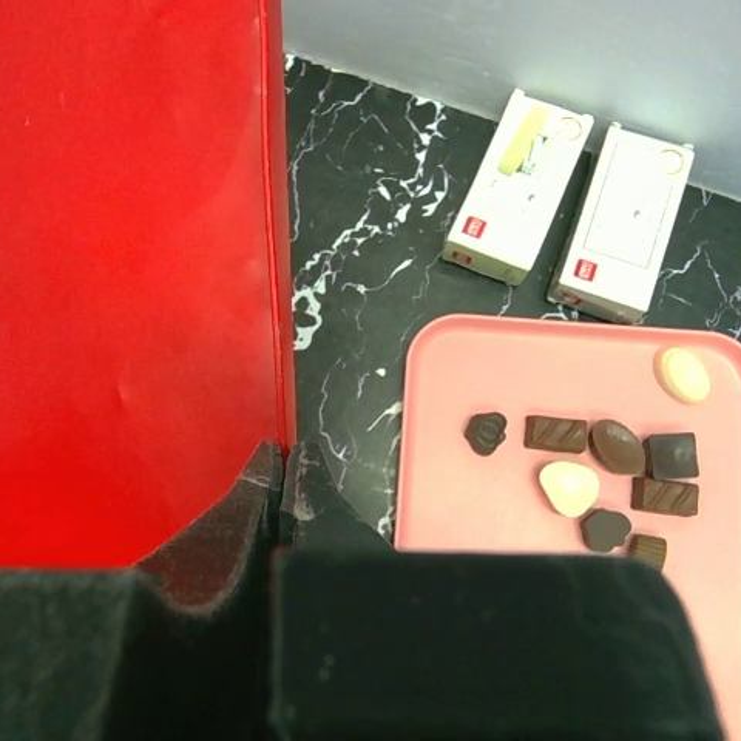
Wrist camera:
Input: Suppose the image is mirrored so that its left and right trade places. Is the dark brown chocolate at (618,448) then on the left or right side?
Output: Left.
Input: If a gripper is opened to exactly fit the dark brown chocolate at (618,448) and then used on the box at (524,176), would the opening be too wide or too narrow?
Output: Too narrow.
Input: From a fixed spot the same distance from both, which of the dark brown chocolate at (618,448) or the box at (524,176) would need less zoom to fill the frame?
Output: The box.
